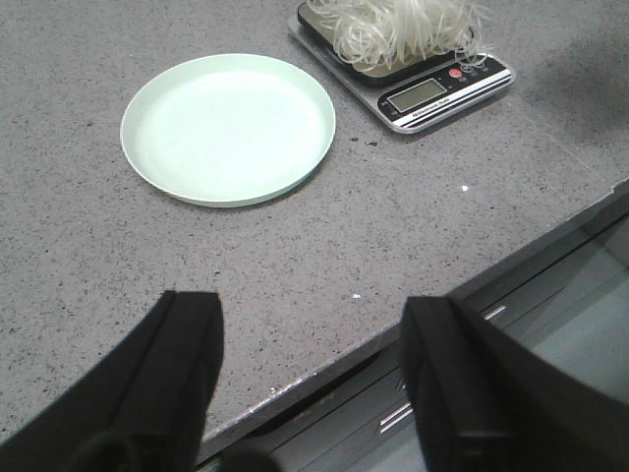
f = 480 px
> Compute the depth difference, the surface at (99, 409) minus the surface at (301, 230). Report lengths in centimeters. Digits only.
-29.9
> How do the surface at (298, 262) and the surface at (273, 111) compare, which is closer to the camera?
surface at (298, 262)
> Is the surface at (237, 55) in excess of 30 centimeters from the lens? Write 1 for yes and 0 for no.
1
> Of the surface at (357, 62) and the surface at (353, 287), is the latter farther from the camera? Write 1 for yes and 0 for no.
0
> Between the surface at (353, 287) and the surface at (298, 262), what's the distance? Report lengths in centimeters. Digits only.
4.5
